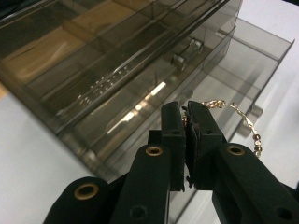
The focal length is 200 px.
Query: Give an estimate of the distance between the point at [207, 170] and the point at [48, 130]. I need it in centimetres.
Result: about 8.9 cm
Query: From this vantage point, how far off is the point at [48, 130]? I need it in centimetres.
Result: about 11.7 cm
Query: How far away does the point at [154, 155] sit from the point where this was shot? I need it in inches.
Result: about 2.9 in
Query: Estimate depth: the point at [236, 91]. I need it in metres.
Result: about 0.251 m
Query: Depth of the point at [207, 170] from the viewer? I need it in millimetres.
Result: about 80 mm
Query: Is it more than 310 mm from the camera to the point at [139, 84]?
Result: no
